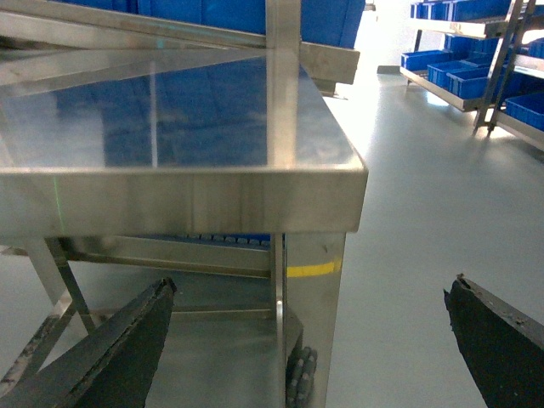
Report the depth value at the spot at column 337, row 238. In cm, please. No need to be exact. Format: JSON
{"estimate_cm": 23}

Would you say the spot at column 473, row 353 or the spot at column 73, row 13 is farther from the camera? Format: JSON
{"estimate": "spot at column 73, row 13"}

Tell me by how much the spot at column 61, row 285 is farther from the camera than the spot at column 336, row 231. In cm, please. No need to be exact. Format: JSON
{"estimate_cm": 66}

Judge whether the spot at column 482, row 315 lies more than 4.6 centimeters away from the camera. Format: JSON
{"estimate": true}

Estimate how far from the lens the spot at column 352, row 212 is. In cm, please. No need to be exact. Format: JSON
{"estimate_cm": 20}

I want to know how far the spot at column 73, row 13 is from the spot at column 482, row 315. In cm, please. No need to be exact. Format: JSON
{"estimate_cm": 84}

